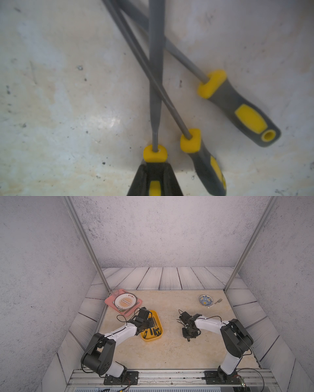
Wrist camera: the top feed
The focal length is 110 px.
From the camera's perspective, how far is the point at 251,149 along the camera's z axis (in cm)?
8.5

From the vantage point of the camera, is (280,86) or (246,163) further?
(246,163)

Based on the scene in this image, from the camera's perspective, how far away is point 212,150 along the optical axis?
8.4cm

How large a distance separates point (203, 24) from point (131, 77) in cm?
4.5

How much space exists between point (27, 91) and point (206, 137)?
0.117 metres

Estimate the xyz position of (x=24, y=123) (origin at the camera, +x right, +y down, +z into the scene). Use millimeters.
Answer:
(-88, 13, 74)

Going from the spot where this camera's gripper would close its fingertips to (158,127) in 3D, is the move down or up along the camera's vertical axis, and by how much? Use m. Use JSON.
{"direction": "up", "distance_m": 0.035}

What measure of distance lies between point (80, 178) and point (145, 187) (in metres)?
0.065

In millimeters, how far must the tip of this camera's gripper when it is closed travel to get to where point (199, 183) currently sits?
42

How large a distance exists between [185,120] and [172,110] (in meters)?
0.015

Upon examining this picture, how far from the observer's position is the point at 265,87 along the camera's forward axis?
0.219 feet

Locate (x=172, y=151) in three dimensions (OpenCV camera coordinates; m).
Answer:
(0.014, 0.035, 0.083)

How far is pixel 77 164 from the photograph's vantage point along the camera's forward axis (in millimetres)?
88

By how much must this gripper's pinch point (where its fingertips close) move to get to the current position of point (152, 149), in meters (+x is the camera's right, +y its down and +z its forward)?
(-0.003, -0.019, -0.017)

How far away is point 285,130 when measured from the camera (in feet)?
0.258

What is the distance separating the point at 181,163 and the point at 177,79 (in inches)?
2.48

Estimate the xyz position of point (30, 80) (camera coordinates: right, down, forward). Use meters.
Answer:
(-0.072, -0.012, 0.064)

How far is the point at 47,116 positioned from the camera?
0.237ft

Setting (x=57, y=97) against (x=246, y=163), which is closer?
(x=57, y=97)

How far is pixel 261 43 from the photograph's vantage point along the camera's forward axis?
58 millimetres

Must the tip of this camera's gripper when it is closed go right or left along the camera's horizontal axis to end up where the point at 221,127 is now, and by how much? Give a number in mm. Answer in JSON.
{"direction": "right", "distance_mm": 45}

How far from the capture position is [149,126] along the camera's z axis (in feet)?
0.247

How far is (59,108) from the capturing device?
70 mm
